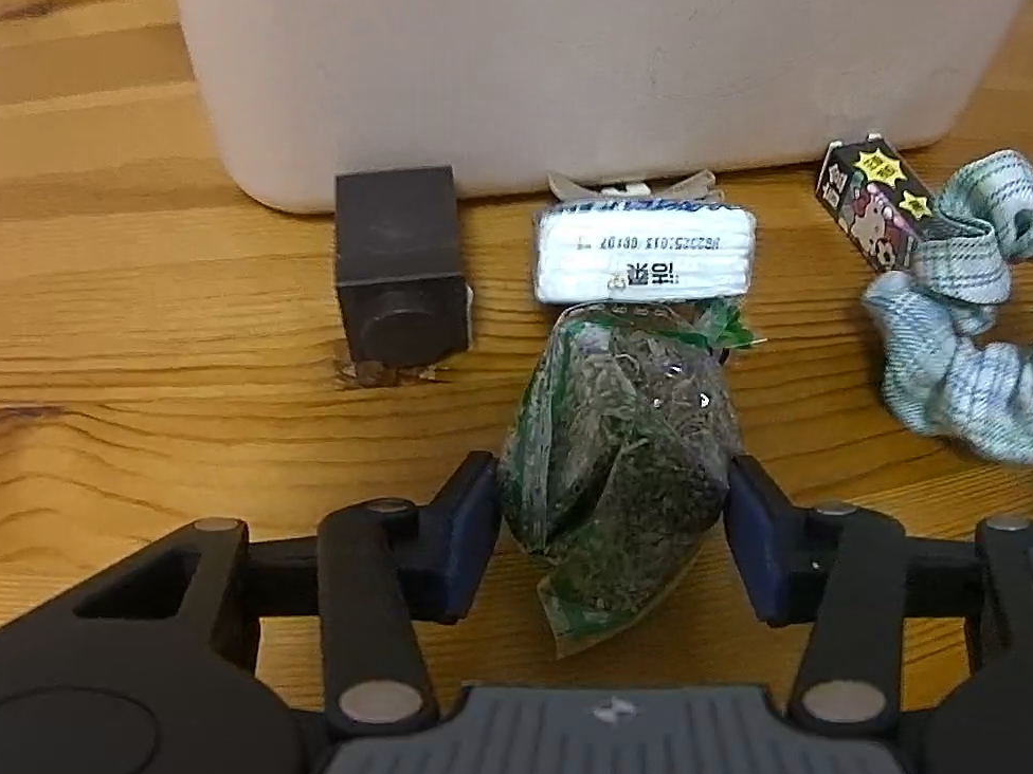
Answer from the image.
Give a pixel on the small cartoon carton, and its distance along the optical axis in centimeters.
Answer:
[877, 214], 23.8 cm
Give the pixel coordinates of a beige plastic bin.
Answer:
[593, 17]
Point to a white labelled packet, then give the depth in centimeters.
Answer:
[647, 253], 15.8 cm
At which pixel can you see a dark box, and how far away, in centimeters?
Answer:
[401, 268], 18.1 cm
